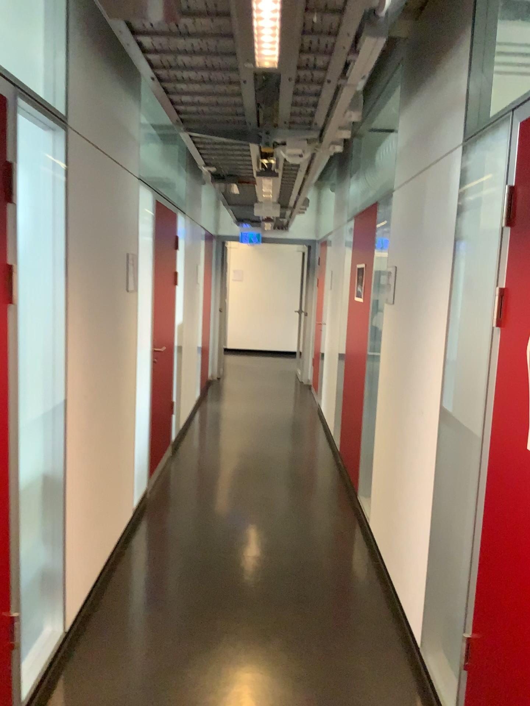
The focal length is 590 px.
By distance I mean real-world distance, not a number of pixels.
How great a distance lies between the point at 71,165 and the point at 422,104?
67.8 inches

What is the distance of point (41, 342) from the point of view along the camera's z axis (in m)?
2.16

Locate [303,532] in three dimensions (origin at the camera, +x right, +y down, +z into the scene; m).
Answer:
(0.25, 1.19, 3.72)

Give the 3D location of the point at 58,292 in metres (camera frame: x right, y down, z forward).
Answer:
(-0.80, -0.21, 2.29)

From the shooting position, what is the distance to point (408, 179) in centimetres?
310

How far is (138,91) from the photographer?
3145mm

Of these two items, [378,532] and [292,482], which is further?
[292,482]

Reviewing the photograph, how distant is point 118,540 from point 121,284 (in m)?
1.46

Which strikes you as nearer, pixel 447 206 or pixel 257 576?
pixel 447 206

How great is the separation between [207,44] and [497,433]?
1493 mm

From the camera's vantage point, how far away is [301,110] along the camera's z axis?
7.74ft

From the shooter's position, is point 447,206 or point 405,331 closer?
point 447,206

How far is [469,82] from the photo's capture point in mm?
2219

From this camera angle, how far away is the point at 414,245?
9.72ft

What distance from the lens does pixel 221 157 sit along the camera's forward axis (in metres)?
3.68

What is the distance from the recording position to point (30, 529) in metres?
2.14

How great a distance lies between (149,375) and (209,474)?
1.07m

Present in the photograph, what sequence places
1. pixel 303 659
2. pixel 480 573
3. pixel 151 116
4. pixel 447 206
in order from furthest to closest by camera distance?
pixel 151 116 → pixel 303 659 → pixel 447 206 → pixel 480 573

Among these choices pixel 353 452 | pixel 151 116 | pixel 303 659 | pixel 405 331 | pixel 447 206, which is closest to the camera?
pixel 447 206

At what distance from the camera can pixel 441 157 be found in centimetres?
245

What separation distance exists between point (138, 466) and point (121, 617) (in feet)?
4.43

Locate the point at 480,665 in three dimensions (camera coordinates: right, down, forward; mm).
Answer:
(643, 950, 1745)

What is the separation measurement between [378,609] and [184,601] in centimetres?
96
